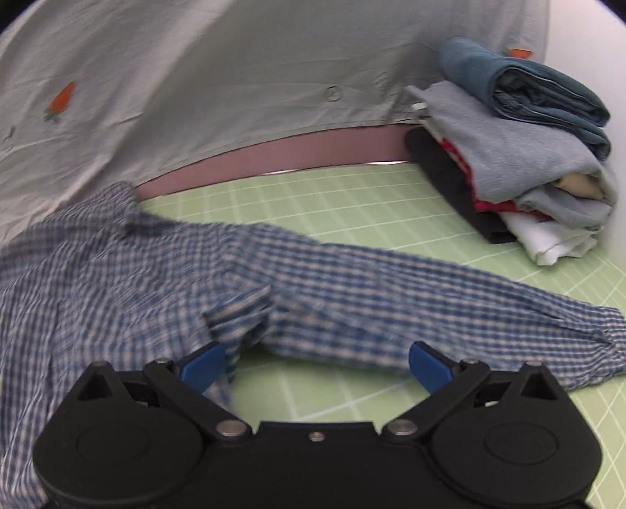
What is the distance between the camera and point (373, 209)?

362 mm

Quick one: depth of point (265, 186)?

396 mm

What's the distance from my viewpoint to point (137, 66)?

257 mm

Tell me how far into the scene point (302, 90) sits, measured from the camera.

409 mm

Compute the depth of point (519, 342) in camera coordinates.

213 mm

Can you tell me which is farther away, point (459, 392) or point (139, 269)?

Point (139, 269)

